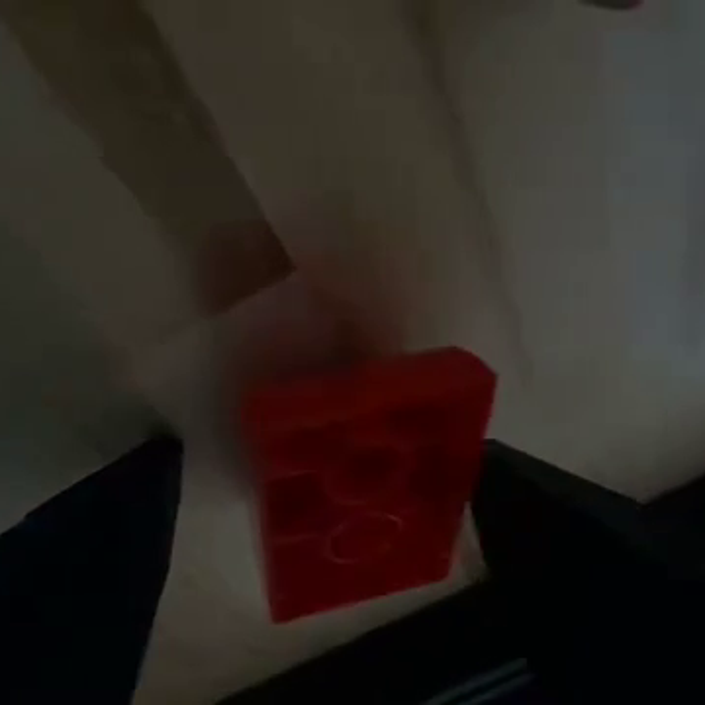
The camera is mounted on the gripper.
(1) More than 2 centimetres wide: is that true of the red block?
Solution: Yes
